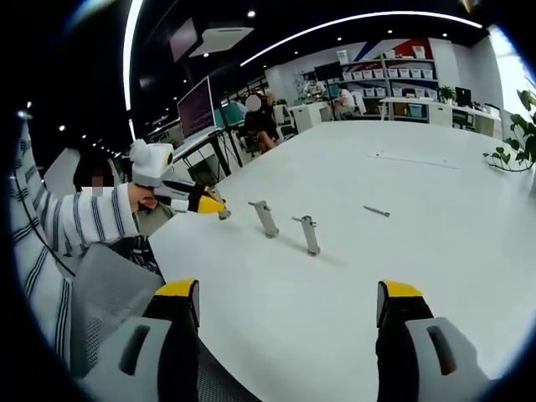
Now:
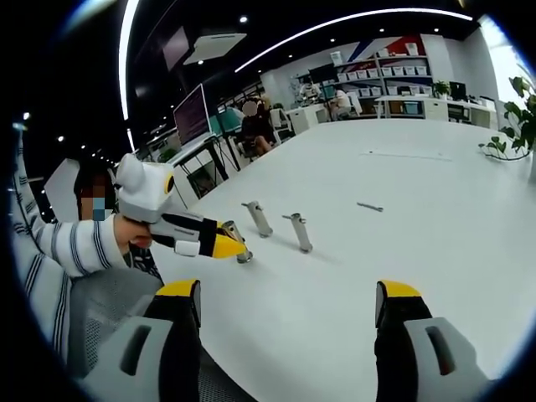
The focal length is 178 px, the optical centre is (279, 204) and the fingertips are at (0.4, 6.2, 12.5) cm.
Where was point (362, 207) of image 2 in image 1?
[369, 211]
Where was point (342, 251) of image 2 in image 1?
[349, 254]
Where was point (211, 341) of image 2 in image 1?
[212, 340]
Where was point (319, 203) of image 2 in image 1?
[326, 205]
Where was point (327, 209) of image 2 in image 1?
[334, 211]
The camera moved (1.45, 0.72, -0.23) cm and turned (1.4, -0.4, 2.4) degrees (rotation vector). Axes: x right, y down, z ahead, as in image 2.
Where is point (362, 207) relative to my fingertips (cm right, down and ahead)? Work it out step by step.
Same point in image 1: (369, 211)
Lens distortion: small
With the camera's turn undone = (369, 211) rotated by (-1.4, 0.4, -2.4) degrees = (371, 212)
Disparity in x = 371 − 362 = 9 px, too small to triangulate
Depth by eye ≈ 28.7 cm
Right of the camera ≈ 14.6 cm
Down from the camera ≈ 0.5 cm
From the fingertips = (right, down, depth) − fingertips = (14.6, 0.5, 28.7) − (0.4, 6.2, 12.5) = (14.2, -5.7, 16.2) cm
Between the fingers? no
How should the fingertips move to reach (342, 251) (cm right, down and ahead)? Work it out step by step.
Same point in image 1: (349, 254)
Lens distortion: too large to triangulate
Depth by eye ≈ 22.7 cm
Right of the camera ≈ 8.8 cm
Down from the camera ≈ 6.5 cm
From the fingertips = (right, down, depth) − fingertips = (8.8, 6.5, 22.7) − (0.4, 6.2, 12.5) = (8.4, 0.3, 10.2) cm
Between the fingers? no
